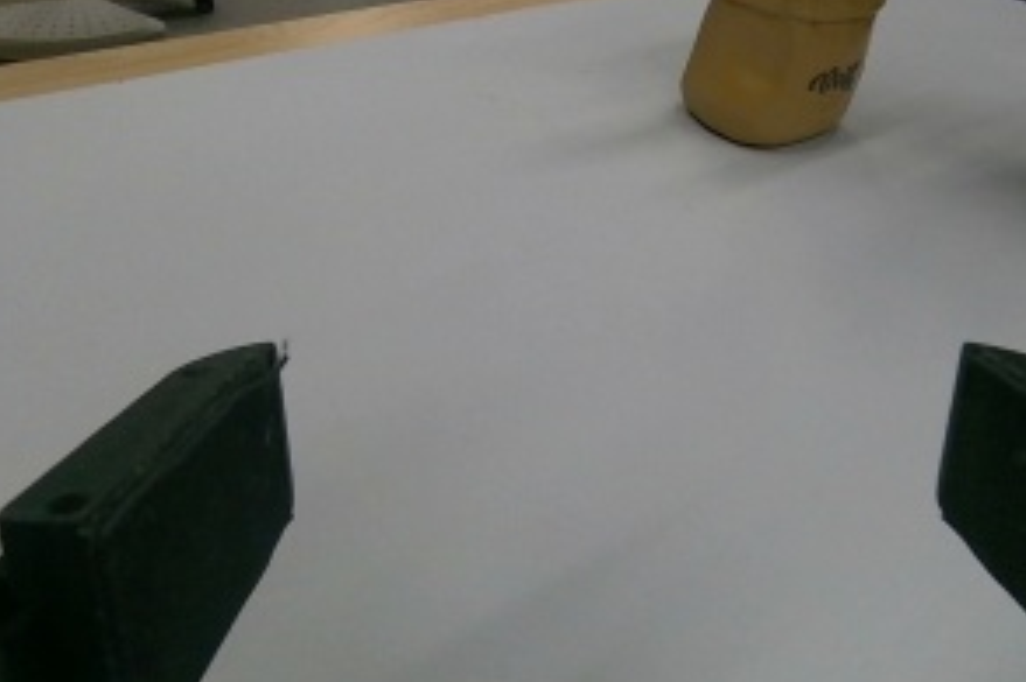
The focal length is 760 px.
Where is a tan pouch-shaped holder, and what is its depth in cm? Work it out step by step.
Pixel: (775, 64)
Endpoints: (709, 12), (862, 63)
Size in the image = sqrt((862 - 709)**2 + (63 - 12)**2) = 161 px
Actual size ~ 7.3 cm
Distance = focal length * actual size / size in the image = 760 * 7.3 / 161 = 34.5 cm
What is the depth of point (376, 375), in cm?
23.1
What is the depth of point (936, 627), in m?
0.182
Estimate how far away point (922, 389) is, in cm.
24.3
